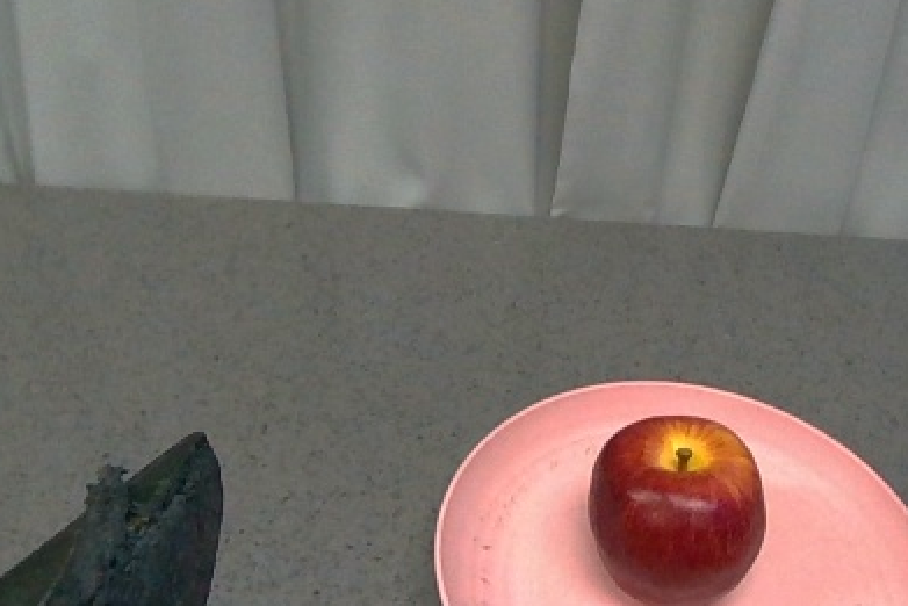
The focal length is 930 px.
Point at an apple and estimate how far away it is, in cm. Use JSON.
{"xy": [676, 507], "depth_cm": 37.8}
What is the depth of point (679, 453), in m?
0.397
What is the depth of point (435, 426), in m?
0.518
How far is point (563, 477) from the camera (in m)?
0.476
